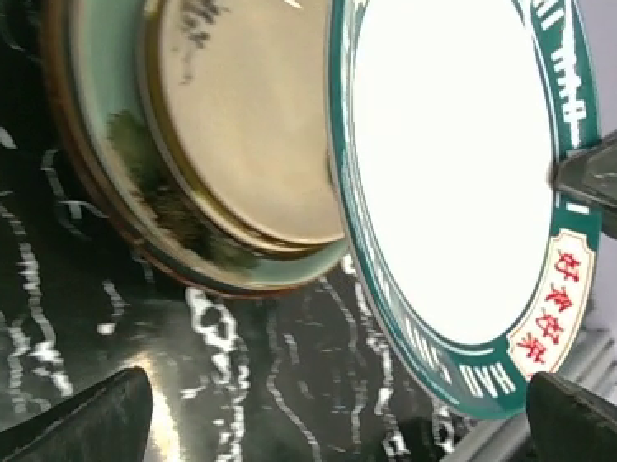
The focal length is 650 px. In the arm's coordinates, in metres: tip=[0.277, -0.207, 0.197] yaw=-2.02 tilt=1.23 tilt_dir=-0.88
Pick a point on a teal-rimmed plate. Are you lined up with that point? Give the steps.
Teal-rimmed plate: pixel (459, 78)
Where the gripper would land if lowered vertically: (4, 390)
Gap right in the image ≈ 0.084 m
Gap up in the image ≈ 0.117 m
Image right, in the arm's axes = (cos(yaw), sin(yaw)) = (cos(-2.02), sin(-2.02)) = (-0.434, -0.901)
Image up, in the arm's axes = (-sin(yaw), cos(yaw)) = (0.901, -0.434)
Move = gap right * image right + gap up * image up = 0.084 * (-0.434, -0.901) + 0.117 * (0.901, -0.434) = (0.069, -0.126) m
New position = tip + move = (0.277, -0.207) + (0.069, -0.126) = (0.346, -0.333) m
Length of the move = sqrt(0.069^2 + (-0.126)^2) = 0.144 m
Lined up (within 0.02 m)? 0.144 >= 0.02, so no
